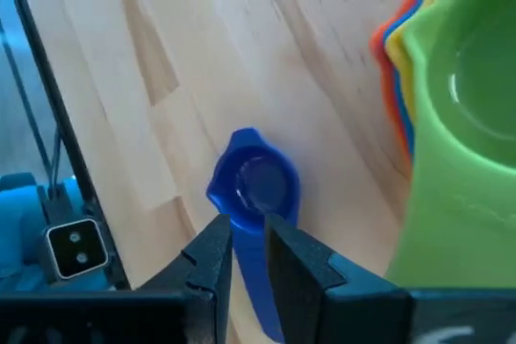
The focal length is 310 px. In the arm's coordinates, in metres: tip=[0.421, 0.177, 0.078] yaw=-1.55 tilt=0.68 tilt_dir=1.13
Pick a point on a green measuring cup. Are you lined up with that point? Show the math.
Green measuring cup: at (460, 239)
Going straight down, the gripper lands at: (325, 197)
Offset right in the image ≈ 0.059 m
Offset up in the image ≈ 0.000 m
Image right, in the arm's axes = (cos(yaw), sin(yaw)) = (cos(-1.55), sin(-1.55)) = (0.021, -1.000)
Image up, in the arm's axes = (-sin(yaw), cos(yaw)) = (1.000, 0.021)
Move = offset right × image right + offset up × image up = 0.059 × (0.021, -1.000) + 0.000 × (1.000, 0.021) = (0.001, -0.059) m
New position = tip + move = (0.421, 0.177) + (0.001, -0.059) = (0.422, 0.118) m
Length of the move = √(0.001² + (-0.059)²) = 0.059 m
Lined up (within 0.02 m)? 0.059 ≥ 0.02, so no
